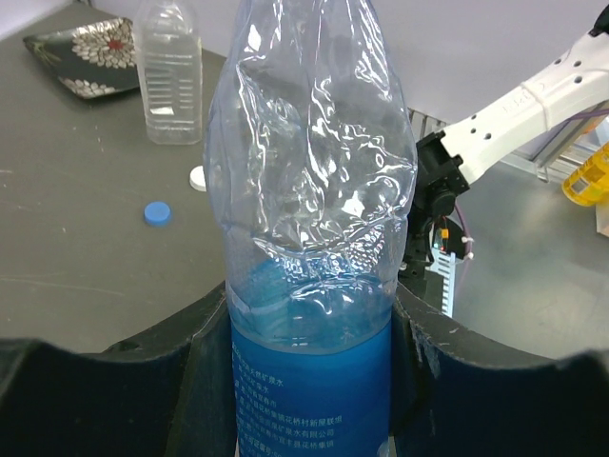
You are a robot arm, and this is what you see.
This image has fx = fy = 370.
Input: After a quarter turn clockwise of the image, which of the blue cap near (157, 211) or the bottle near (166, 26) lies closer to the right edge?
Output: the bottle
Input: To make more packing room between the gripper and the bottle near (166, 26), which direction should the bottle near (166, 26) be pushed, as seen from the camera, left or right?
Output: left
